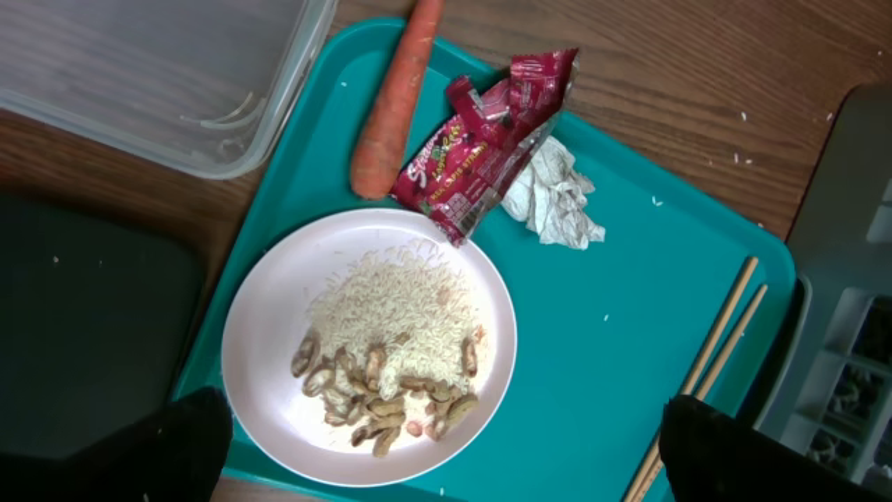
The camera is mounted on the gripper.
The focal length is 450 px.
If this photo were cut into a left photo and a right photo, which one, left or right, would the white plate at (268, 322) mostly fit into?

Left

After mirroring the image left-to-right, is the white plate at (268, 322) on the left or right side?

Right

